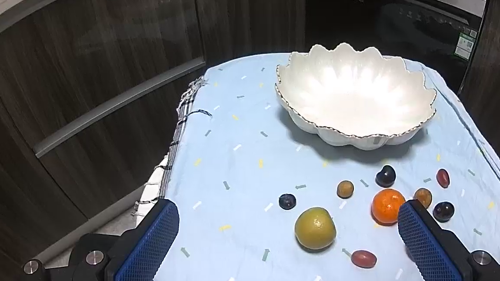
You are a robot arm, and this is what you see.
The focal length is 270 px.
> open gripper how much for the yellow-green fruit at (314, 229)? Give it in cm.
4.2 cm wide.
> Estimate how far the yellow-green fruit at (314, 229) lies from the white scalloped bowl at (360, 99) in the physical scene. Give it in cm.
They're about 30.4 cm apart.
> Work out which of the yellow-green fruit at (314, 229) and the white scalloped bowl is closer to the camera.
The nearer one is the yellow-green fruit.
